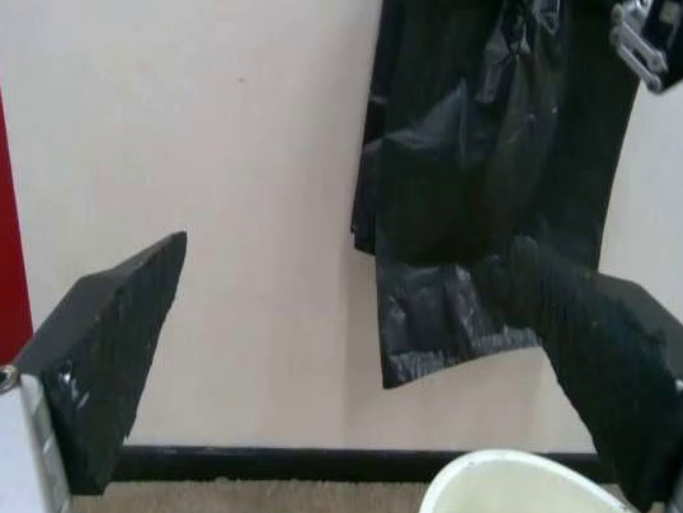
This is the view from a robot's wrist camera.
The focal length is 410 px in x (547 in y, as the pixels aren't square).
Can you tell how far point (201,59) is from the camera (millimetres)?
469

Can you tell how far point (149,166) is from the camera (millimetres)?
498

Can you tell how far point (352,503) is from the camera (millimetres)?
700

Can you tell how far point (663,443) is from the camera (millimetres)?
78

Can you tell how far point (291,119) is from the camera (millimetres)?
511

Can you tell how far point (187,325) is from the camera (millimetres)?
581

